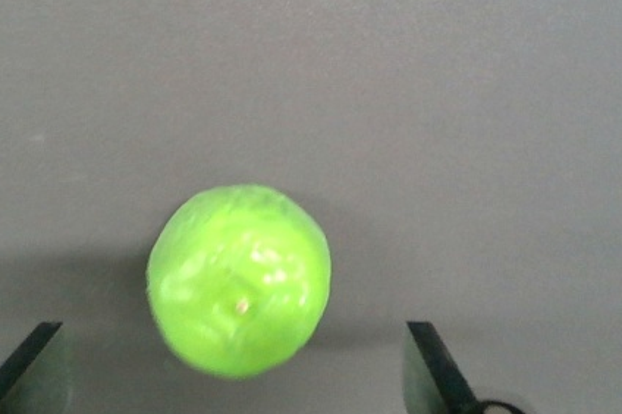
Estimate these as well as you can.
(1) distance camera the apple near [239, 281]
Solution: About 7.9 in from the camera.
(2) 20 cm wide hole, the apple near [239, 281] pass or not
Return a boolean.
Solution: true
